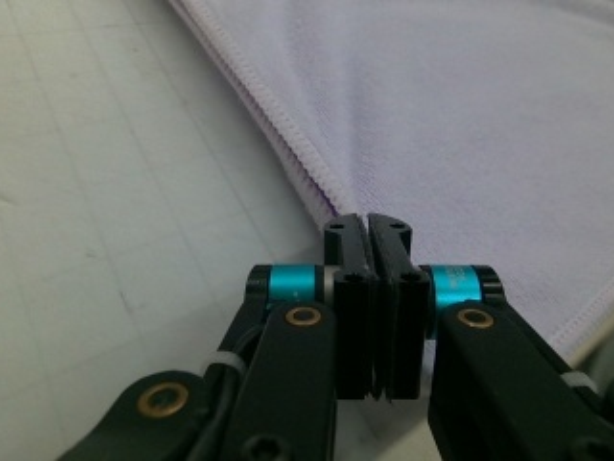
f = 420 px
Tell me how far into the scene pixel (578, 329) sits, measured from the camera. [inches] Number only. 4.7
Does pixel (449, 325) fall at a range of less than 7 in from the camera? yes
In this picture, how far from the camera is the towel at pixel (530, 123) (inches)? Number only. 7.5
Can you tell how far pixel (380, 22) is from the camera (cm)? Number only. 21.0
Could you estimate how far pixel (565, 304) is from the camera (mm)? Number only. 129
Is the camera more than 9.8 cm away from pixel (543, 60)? yes
